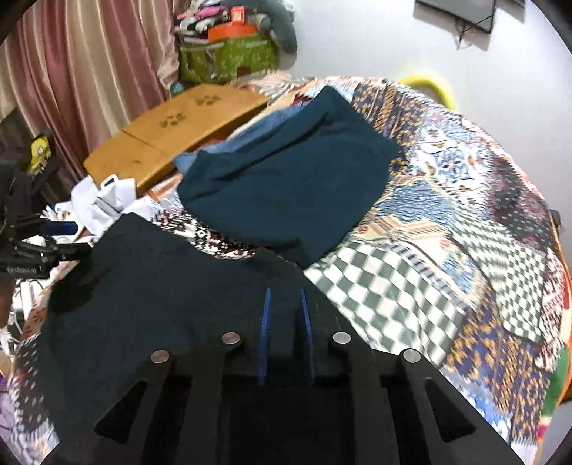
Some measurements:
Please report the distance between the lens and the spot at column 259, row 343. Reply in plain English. 7.6 cm.
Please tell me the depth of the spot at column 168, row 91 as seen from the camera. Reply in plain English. The spot at column 168, row 91 sits about 118.8 cm away.
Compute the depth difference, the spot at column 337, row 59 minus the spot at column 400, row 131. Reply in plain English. Around 66.8 cm deeper.
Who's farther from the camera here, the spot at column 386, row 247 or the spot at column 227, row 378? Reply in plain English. The spot at column 386, row 247 is farther.
